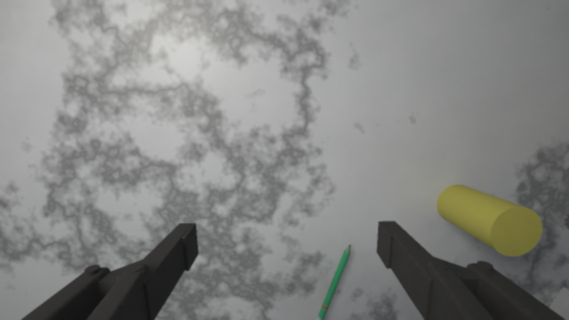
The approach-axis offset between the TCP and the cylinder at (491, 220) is 2.8 inches.
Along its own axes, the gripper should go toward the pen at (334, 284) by 2.0 inches right and 4.8 inches down.
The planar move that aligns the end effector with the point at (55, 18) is 8.4 inches left and 5.7 inches up.
